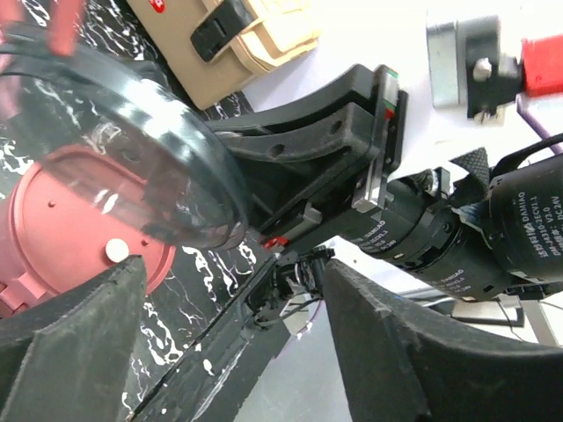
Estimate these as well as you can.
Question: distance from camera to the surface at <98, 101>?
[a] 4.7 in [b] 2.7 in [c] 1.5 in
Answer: a

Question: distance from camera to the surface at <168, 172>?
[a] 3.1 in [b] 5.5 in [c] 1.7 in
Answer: b

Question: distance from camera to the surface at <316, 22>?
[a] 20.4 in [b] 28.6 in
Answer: b

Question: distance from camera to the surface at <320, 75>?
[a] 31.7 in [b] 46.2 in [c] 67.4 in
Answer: a

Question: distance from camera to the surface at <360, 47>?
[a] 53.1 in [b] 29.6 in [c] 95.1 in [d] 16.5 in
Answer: b

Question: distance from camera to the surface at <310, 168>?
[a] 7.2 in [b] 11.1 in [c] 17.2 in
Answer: a

